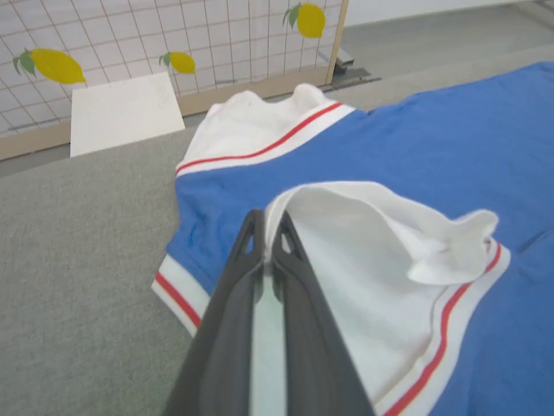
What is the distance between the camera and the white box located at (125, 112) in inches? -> approx. 20.9 inches
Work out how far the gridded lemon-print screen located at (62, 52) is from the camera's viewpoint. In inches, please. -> approx. 19.2 inches
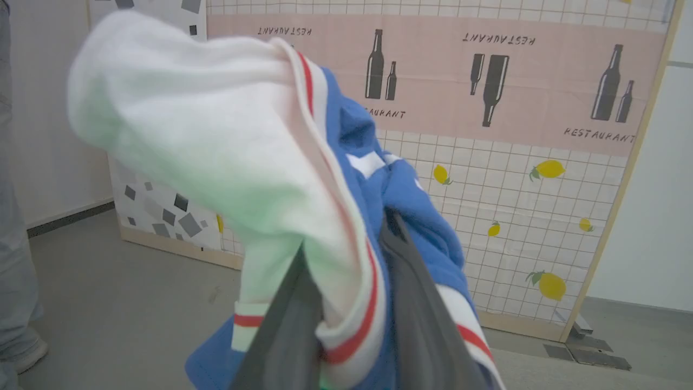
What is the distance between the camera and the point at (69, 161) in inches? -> approx. 46.6 inches
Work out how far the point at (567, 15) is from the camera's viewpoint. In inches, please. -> approx. 22.3 inches
